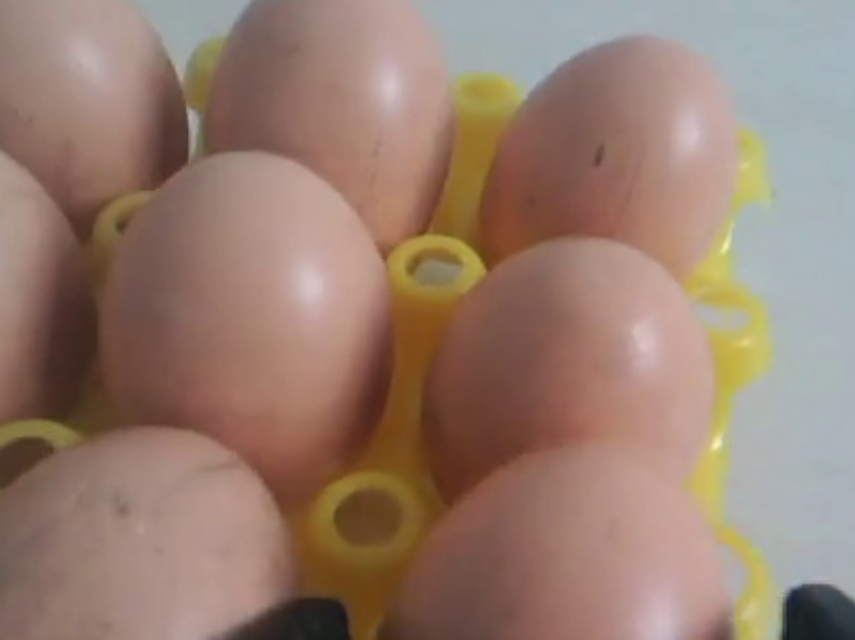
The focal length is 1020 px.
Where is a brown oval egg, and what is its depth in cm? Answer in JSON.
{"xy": [330, 81], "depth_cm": 15.9}
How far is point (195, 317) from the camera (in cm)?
12.9
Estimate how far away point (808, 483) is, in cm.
20.5
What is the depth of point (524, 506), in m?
0.105
